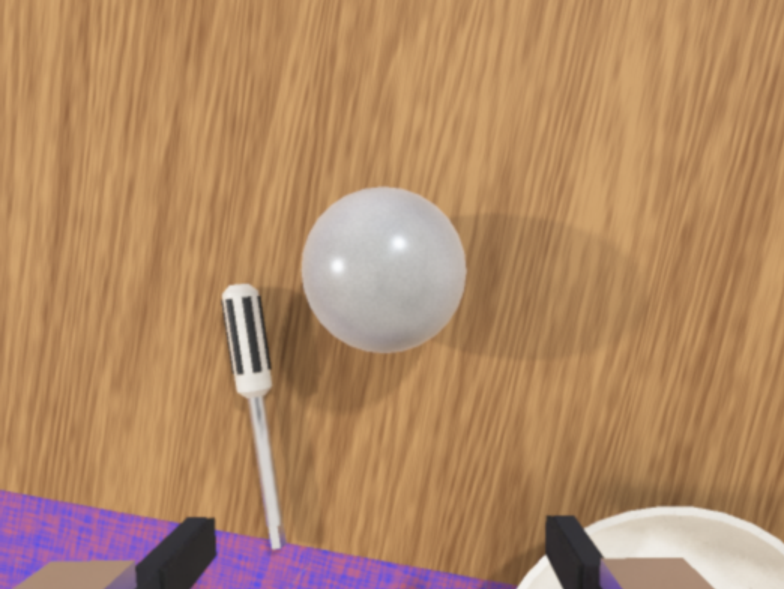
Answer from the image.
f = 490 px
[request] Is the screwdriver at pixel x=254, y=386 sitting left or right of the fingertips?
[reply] left
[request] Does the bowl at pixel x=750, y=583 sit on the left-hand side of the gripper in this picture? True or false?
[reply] false
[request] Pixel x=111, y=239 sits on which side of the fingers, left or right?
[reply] left
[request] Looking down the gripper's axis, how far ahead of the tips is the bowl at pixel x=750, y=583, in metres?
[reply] 0.065 m
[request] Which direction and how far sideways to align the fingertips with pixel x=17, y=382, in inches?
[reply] left by 6.3 in
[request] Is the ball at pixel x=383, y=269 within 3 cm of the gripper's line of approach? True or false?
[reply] false
